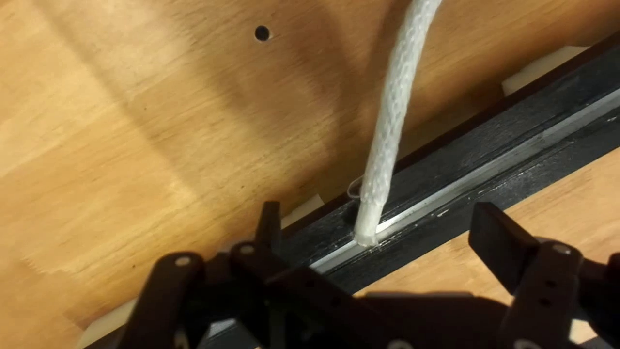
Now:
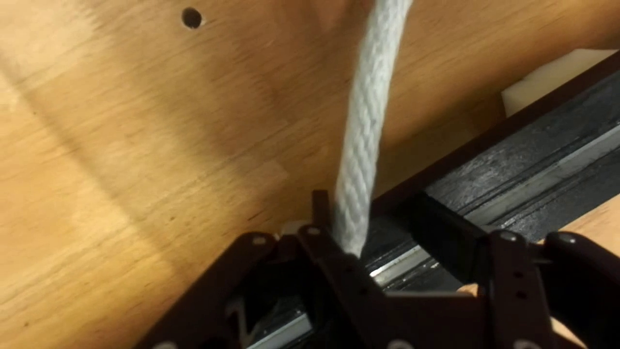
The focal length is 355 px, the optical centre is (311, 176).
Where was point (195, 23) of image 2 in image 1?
[265, 37]
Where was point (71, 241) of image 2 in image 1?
[168, 204]
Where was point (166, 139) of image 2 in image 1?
[240, 126]
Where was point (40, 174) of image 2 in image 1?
[147, 154]
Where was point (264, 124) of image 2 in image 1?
[315, 113]
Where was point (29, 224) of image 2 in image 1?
[138, 191]
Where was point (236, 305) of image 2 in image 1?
on the gripper
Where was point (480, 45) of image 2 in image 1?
[488, 47]
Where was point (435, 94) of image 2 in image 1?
[450, 87]
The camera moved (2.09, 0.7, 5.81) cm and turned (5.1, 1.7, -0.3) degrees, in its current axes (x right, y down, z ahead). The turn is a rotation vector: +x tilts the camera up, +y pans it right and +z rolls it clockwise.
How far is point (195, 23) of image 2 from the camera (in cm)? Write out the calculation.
In image 1: (265, 37)
Lens distortion: small
Corrected for the turn = (265, 37) rotated by (-5.1, -1.7, 0.3) degrees = (256, 72)
Parallax in x = 256 - 195 = 61 px
Pixels from centre = 256 - 311 = -55 px
Depth = (focal length × move right - pixels from centre × move ahead) / parallax = (355 × 2.09 - (-55) × 5.81) / 61 = (741.95 - (-319.55)) / 61 = 1061.5 / 61 = 17.4 cm
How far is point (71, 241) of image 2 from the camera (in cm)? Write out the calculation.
In image 1: (168, 204)
Lens distortion: small
Corrected for the turn = (168, 204) rotated by (-5.1, -1.7, 0.3) degrees = (154, 236)
Parallax in x = 154 - 71 = 83 px
Pixels from centre = 154 - 311 = -157 px
Depth = (focal length × move right - pixels from centre × move ahead) / parallax = (355 × 2.09 - (-157) × 5.81) / 83 = (741.95 - (-912.17)) / 83 = 1654.12 / 83 = 19.9 cm
